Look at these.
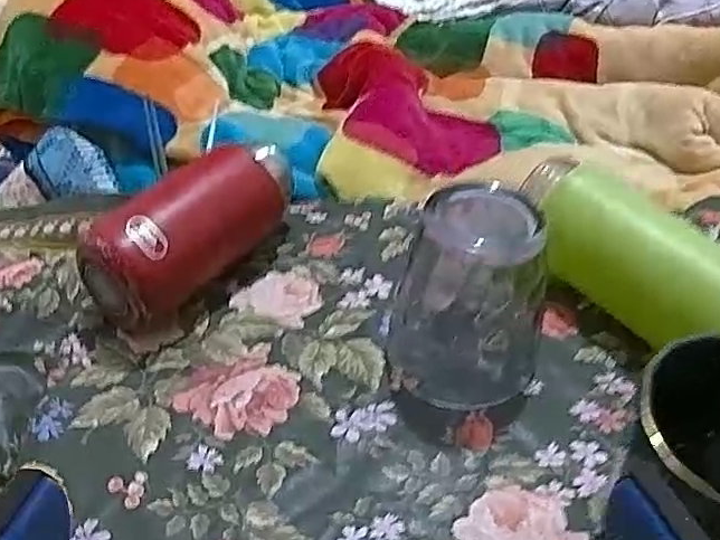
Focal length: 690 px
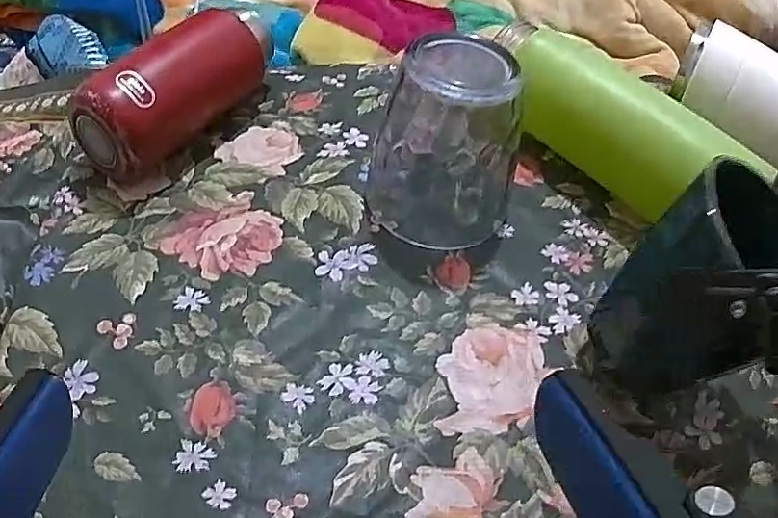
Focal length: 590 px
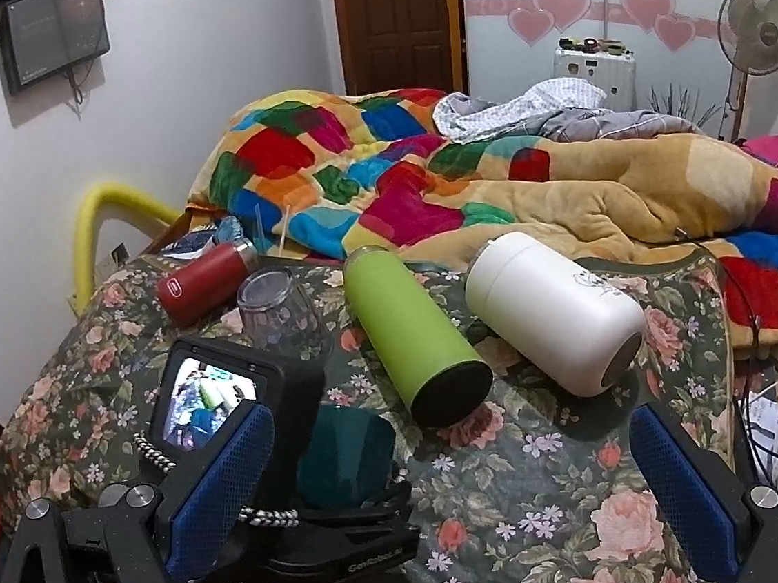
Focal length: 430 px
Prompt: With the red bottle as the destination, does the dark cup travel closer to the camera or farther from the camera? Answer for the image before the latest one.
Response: farther

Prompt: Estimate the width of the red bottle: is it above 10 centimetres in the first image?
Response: No.

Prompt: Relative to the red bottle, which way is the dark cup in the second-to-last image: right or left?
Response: right

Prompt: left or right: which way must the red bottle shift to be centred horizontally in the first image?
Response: right

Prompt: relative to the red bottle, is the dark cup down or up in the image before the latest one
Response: down

